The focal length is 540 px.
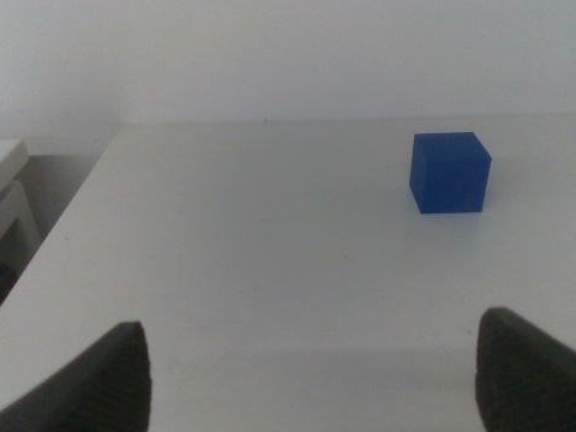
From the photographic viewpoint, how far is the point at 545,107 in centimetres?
62.4

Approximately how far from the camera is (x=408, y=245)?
1.388 ft

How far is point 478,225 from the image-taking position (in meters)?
0.442

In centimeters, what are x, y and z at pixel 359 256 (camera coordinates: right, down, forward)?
(5.5, 3.1, 41.4)

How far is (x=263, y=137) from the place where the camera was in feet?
2.021

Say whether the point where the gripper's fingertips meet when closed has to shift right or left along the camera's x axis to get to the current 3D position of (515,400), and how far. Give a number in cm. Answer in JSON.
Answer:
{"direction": "right", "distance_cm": 3.5}

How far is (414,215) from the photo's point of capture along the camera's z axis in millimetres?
459

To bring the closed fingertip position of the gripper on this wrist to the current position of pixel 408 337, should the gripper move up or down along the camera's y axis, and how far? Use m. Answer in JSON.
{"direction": "down", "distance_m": 0.045}

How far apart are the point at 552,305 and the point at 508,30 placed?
34.3 cm

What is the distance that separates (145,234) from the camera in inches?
17.82

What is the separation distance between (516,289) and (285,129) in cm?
34.2

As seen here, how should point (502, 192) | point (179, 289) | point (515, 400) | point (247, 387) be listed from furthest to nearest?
1. point (502, 192)
2. point (179, 289)
3. point (247, 387)
4. point (515, 400)

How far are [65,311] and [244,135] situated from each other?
31.3 cm

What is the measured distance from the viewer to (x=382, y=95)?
24.36 inches

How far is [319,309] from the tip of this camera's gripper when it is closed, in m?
0.250

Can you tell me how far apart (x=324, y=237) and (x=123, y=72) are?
32.5cm

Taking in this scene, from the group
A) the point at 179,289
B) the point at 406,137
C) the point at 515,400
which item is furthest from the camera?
the point at 406,137

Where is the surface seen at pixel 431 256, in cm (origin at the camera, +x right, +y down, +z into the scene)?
(10.9, 3.0, 41.0)

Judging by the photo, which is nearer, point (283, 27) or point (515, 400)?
point (515, 400)

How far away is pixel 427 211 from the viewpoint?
1.504 feet

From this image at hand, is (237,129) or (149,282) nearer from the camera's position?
(149,282)

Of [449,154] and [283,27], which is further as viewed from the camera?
[283,27]

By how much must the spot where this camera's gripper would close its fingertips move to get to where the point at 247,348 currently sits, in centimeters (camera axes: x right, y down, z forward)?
(-3.1, 5.1, 21.9)

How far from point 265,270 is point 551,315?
19.6 centimetres

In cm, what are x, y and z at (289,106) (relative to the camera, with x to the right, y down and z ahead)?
(0.2, -12.7, 62.8)

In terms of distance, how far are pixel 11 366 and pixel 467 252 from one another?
320mm

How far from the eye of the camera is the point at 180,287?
391 mm
